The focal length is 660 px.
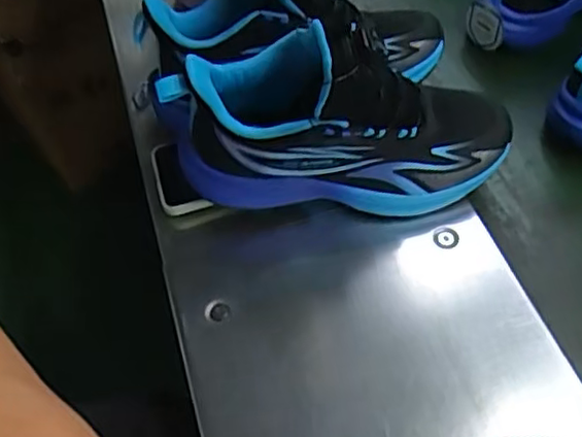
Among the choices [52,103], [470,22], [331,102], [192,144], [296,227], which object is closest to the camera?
[331,102]

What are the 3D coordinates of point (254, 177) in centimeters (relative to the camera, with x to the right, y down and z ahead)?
(-2.6, -3.0, 47.7)

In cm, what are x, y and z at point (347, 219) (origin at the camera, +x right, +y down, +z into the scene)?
(4.4, 0.0, 51.9)

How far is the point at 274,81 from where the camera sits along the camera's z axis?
0.456m

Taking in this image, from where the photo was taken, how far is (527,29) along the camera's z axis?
621mm

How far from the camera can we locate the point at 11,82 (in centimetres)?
125.4

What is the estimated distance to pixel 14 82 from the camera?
4.080ft

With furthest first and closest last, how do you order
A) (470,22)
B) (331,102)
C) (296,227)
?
(470,22), (296,227), (331,102)

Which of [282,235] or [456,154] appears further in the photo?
[282,235]

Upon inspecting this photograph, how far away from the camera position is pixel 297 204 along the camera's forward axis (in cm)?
51.7

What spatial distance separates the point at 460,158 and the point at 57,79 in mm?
964

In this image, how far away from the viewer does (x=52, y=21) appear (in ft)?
3.695

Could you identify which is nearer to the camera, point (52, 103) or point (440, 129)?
point (440, 129)

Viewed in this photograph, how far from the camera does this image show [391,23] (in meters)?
0.566

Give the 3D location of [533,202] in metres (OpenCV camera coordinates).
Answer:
(0.195, -0.014, 0.534)

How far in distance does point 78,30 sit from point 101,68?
0.315ft

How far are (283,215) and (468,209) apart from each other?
0.482ft

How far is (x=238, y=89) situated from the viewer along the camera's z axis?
46.7 cm

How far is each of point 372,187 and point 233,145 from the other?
110 mm

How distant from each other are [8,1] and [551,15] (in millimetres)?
842

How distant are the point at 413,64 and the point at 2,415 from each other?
1.376 feet

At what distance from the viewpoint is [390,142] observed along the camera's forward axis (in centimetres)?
46.3
